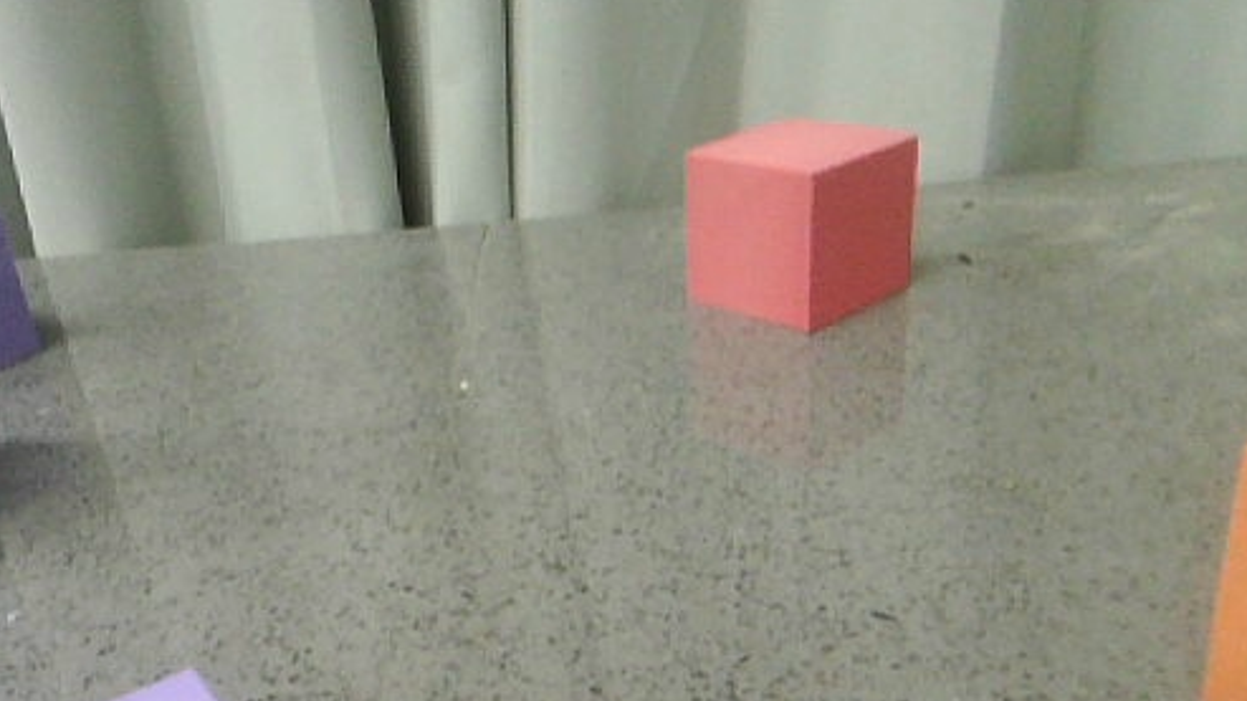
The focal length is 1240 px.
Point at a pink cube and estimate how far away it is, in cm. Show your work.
Position in the image: (800, 206)
Opposite edges: (689, 225), (911, 225)
Size in the image = 911 - 689 = 222 px
Actual size ≈ 8.3 cm
Depth = focal length * actual size / size in the image = 1240 * 8.3 / 222 = 46.4 cm
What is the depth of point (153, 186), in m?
0.668
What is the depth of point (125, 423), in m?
0.457
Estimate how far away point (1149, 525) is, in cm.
32.7
